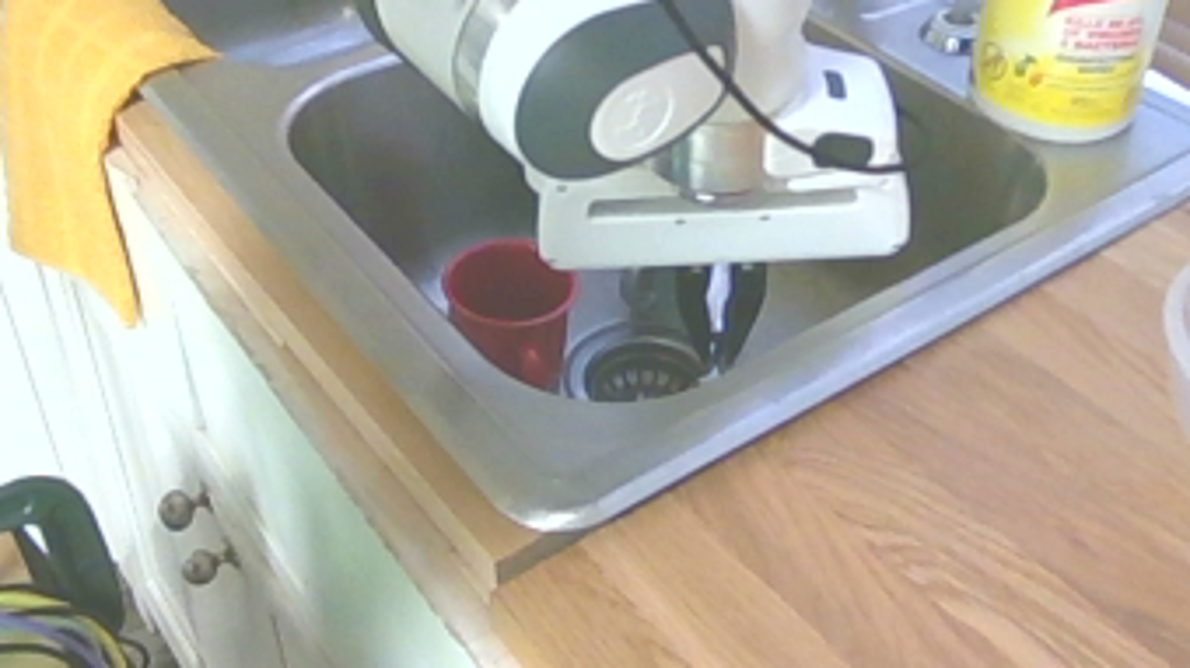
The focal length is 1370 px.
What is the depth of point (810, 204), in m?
0.71
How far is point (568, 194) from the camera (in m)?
0.71
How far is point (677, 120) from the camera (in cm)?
58.5
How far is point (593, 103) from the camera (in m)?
0.55
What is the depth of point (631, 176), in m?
0.70
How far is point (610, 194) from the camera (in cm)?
71.7
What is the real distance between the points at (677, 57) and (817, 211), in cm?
18.6
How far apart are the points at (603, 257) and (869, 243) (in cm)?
14.2
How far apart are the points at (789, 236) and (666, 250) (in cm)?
6.6
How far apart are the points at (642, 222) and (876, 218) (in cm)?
12.3
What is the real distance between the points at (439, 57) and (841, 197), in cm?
23.5
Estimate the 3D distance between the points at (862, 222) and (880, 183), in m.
0.03
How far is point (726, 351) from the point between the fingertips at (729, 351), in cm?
1.6
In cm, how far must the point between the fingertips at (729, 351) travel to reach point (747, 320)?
4.2
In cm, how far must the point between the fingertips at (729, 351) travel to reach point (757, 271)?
8.2
